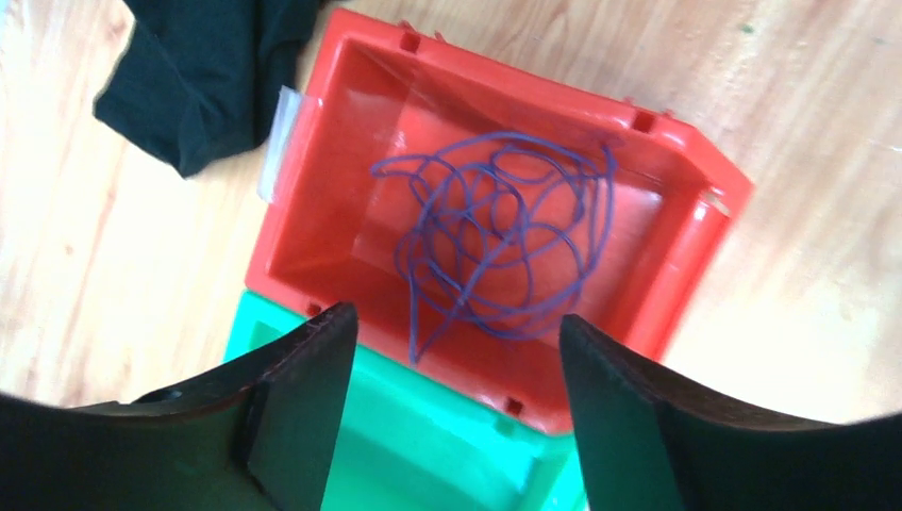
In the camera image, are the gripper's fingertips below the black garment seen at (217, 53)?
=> Yes.
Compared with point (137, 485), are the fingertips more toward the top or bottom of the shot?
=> Top.
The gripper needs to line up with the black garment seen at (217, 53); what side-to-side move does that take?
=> Left: 11.3 cm.
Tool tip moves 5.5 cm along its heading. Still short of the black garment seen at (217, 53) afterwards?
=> Yes.
